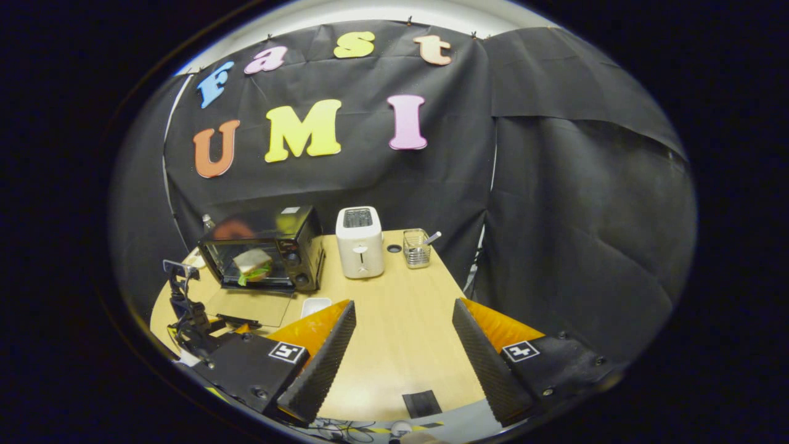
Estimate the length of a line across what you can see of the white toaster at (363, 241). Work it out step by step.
Real span: about 12.3 cm
Endpoints: (338, 246), (383, 238)
Span in pixels = sqrt((383 - 338)^2 + (246 - 238)^2) = 46 px
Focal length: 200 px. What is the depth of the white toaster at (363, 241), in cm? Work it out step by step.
Depth = focal length * real span / span in pixels = 200 * 12.3 / 46 = 53.5 cm
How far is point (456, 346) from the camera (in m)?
0.332
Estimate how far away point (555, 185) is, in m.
0.532
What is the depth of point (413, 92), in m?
0.680
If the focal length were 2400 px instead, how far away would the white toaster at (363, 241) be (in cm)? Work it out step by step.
Depth = focal length * real span / span in pixels = 2400 * 12.3 / 46 = 641.7 cm
